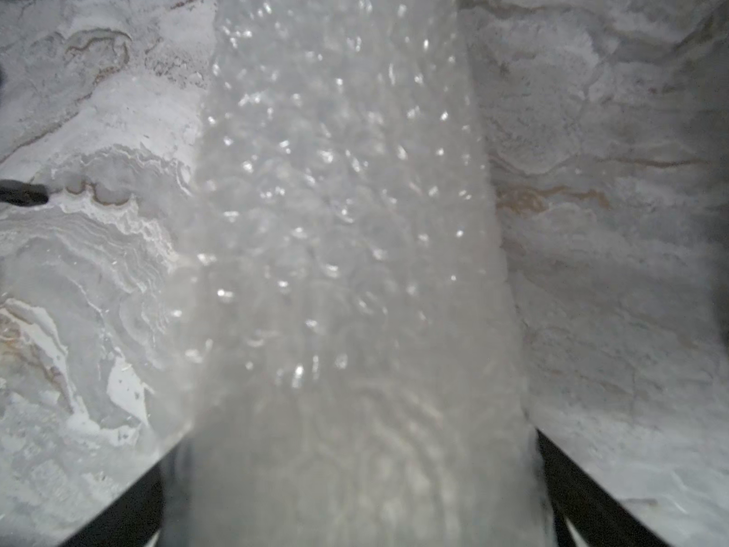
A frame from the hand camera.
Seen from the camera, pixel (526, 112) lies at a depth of 13.9 centimetres.
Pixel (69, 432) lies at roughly 16.9 centimetres from the camera.
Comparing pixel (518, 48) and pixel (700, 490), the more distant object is pixel (518, 48).
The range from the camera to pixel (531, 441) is 8.7 centimetres.
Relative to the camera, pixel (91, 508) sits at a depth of 16.2 centimetres.
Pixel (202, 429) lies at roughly 14.4 centimetres from the camera.
